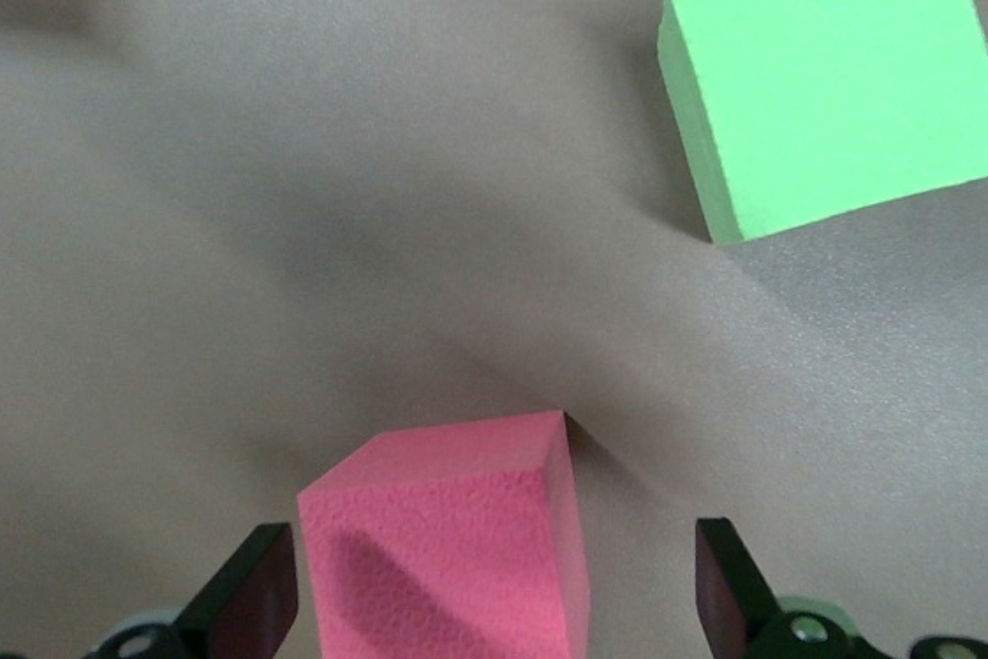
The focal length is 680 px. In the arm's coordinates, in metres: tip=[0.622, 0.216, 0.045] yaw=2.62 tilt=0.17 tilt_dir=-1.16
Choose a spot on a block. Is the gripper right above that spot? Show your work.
Block: at (826, 62)
Going straight down, the gripper lands at: (497, 529)
Offset right in the image ≈ 0.075 m
Offset up in the image ≈ 0.105 m
Image right, in the arm's axes = (cos(yaw), sin(yaw)) = (cos(2.62), sin(2.62)) = (-0.867, 0.498)
Image up, in the arm's axes = (-sin(yaw), cos(yaw)) = (-0.498, -0.867)
Move = offset right × image right + offset up × image up = 0.075 × (-0.867, 0.498) + 0.105 × (-0.498, -0.867) = (-0.117, -0.054) m
Target = tip + move = (0.622, 0.216) + (-0.117, -0.054) = (0.505, 0.162) m
Distance to move = √((-0.117)² + (-0.054)²) = 0.129 m
Lined up (within 0.02 m)? 0.129 ≥ 0.02, so no
